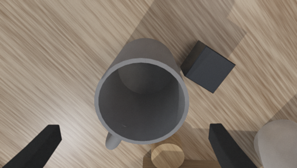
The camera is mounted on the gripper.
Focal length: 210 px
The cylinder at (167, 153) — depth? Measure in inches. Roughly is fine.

10

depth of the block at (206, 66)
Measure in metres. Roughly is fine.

0.20

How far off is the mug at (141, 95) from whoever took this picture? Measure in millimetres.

245

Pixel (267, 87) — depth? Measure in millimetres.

247

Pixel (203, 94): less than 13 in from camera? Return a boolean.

true

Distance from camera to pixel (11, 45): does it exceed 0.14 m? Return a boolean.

true

